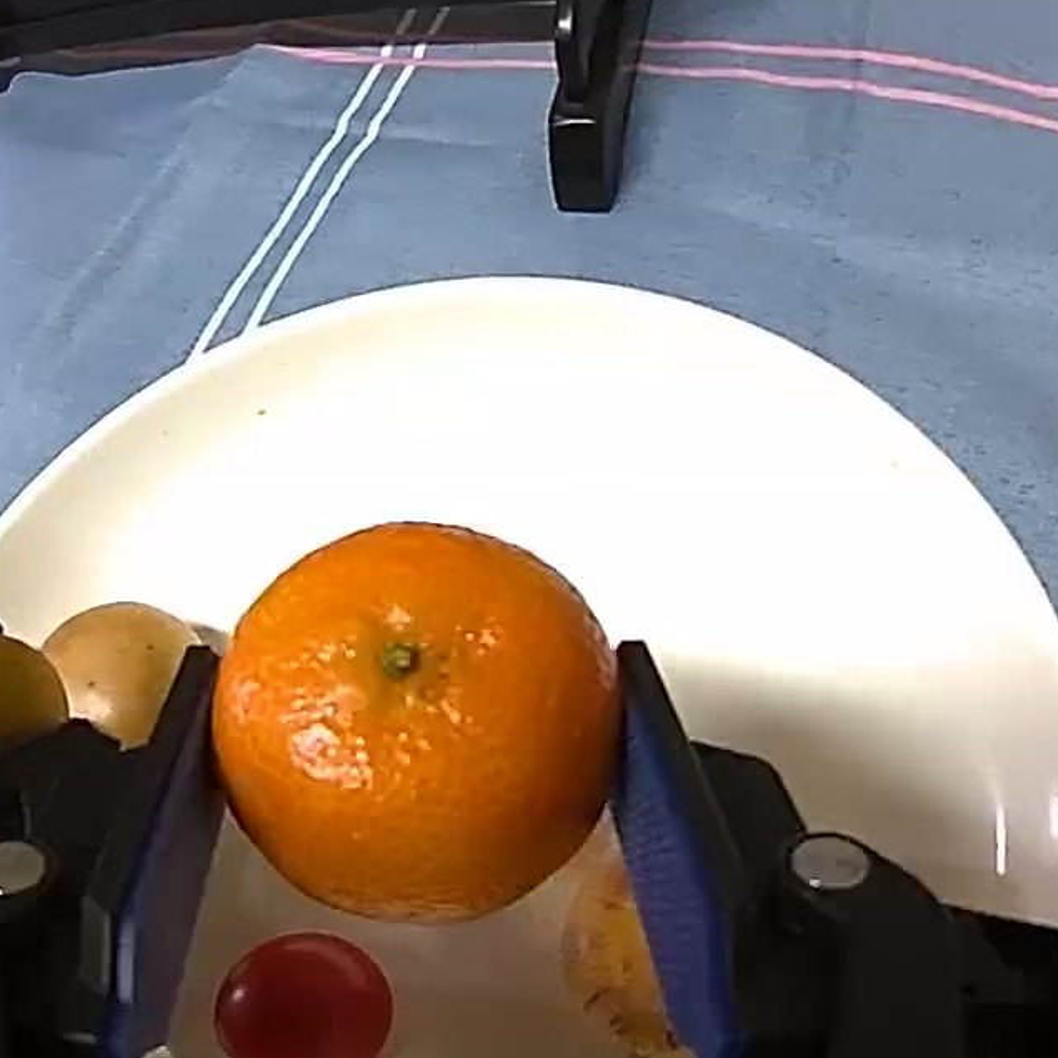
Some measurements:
Prompt: Order the tan fruit at [608, 965] and the large orange at [417, 720] by distance to the camera: which is closest?
(A) the tan fruit
(B) the large orange
Response: (B)

Prompt: Between the red fruit at [302, 1008] and the tan fruit at [608, 965], how far is it?
(A) 1.0 cm
(B) 1.7 cm
(C) 3.1 cm
(D) 5.4 cm
Response: (D)

Prompt: Please work out how wide the large orange at [417, 720] is.
(A) 4.3 cm
(B) 1.5 cm
(C) 2.1 cm
(D) 3.0 cm
Response: (A)

Prompt: What distance separates the red fruit at [302, 1008] from the camera?
(A) 30.9 cm
(B) 15.8 cm
Response: (B)

